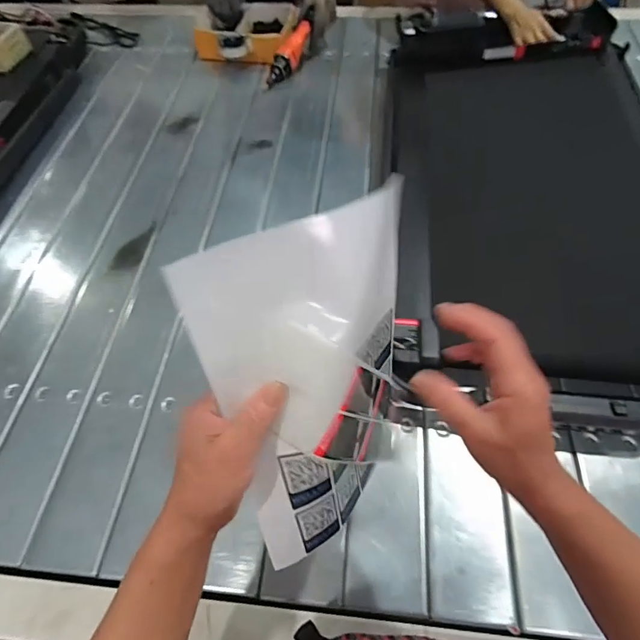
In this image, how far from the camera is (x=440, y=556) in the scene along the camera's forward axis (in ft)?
1.821

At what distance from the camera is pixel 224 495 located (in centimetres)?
28.3

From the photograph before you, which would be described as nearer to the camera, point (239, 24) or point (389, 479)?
point (389, 479)

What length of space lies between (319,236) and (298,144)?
0.840m

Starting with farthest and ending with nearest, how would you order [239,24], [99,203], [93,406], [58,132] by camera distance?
1. [239,24]
2. [58,132]
3. [99,203]
4. [93,406]

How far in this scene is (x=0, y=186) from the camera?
38.05 inches

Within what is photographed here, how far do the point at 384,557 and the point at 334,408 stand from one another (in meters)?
0.331

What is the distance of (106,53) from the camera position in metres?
1.321

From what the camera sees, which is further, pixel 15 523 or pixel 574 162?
pixel 574 162

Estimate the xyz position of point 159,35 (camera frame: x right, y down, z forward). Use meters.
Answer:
(-0.500, -0.889, 1.406)

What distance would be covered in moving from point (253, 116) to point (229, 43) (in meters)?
0.289

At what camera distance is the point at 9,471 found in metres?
0.633

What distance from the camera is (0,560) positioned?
0.570 m

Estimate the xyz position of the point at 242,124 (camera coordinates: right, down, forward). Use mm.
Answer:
(-187, -472, 1090)

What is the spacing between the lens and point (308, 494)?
1.107 ft

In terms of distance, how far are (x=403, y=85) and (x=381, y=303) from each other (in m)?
0.880

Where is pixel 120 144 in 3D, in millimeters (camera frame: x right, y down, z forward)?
(-467, -411, 1052)

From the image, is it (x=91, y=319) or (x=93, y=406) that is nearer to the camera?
(x=93, y=406)

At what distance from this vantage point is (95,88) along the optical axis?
121.6 cm

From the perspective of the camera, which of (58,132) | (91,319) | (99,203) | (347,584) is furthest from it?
(58,132)

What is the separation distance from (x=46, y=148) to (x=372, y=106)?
782 millimetres

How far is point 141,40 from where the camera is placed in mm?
1386

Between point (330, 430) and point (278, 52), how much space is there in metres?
1.196
